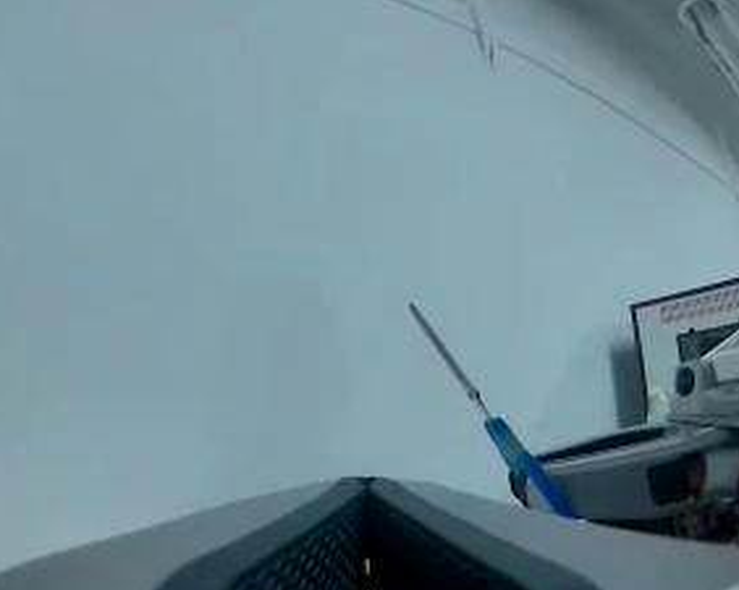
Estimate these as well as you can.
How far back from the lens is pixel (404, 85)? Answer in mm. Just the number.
902
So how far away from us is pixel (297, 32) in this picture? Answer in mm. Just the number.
803
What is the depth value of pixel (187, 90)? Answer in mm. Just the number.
662
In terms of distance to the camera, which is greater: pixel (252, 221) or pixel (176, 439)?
pixel (252, 221)
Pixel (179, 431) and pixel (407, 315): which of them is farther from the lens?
pixel (407, 315)
